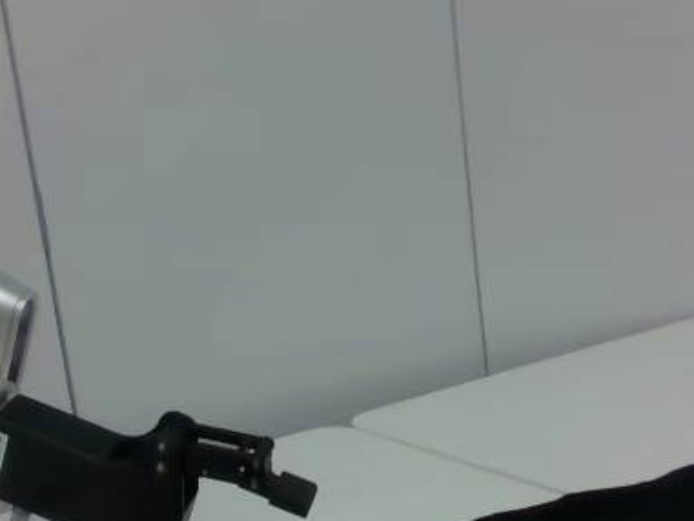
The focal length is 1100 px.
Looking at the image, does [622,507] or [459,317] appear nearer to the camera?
[622,507]

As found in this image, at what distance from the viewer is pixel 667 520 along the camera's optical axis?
630 mm

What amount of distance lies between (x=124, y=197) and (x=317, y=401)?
25.1 centimetres

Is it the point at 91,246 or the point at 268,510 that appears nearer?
the point at 268,510

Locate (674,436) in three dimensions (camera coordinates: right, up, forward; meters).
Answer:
(0.228, -0.124, 0.789)

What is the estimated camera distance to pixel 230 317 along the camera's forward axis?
920mm

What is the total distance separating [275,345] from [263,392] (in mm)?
42

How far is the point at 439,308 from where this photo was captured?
1.017 m

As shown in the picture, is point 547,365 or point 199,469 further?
point 547,365

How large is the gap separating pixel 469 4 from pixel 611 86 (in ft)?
0.570

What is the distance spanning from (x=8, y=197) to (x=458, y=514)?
412 mm

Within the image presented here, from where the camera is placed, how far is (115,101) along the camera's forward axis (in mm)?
861

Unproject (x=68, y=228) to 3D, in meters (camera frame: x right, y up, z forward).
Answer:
(-0.217, 0.025, 0.851)

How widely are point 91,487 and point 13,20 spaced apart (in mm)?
462

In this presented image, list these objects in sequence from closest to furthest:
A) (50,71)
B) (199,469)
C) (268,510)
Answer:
(199,469) < (268,510) < (50,71)

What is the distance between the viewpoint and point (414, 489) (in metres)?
0.740

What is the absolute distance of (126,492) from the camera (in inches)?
18.84

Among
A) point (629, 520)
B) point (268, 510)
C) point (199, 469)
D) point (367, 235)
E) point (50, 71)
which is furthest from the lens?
point (367, 235)

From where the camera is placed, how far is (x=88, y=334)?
86.4cm

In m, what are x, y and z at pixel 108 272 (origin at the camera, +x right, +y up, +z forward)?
(-0.190, -0.009, 0.868)

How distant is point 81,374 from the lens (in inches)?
34.04

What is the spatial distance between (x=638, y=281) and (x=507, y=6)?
30.6cm

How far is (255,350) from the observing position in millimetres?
934
